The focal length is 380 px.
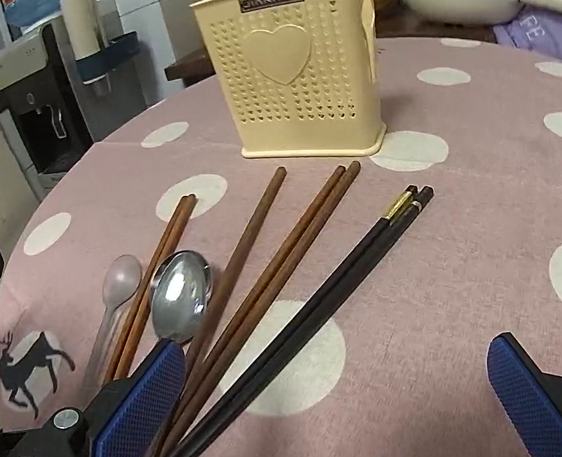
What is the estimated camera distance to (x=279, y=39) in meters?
0.264

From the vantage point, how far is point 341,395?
158 millimetres

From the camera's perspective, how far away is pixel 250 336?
0.651 feet

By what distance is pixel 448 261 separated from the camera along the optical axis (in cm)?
20.0

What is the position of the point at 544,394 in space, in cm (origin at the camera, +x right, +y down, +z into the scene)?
(6.0, 4.0, 6.7)

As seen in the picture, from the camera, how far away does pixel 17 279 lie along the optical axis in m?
0.311

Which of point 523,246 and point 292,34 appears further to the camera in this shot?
point 292,34

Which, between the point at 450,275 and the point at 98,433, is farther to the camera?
the point at 450,275

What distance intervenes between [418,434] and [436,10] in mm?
766

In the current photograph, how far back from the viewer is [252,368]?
177mm

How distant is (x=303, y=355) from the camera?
0.591ft

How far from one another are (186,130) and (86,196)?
15.1 centimetres

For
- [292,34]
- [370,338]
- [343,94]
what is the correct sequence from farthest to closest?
[343,94] > [292,34] > [370,338]

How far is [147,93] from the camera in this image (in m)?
1.049

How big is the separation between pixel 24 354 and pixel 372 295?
257 millimetres

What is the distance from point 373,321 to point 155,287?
131 mm

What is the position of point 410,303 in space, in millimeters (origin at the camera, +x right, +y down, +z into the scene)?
(67, 40, 186)

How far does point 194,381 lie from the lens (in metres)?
0.179

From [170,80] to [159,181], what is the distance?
0.662m

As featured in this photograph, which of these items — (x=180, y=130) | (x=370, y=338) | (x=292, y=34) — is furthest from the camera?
(x=180, y=130)

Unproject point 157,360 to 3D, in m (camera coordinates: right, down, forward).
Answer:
(-0.036, 0.036, 0.098)

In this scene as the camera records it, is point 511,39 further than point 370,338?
Yes

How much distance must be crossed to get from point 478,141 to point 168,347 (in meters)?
0.292
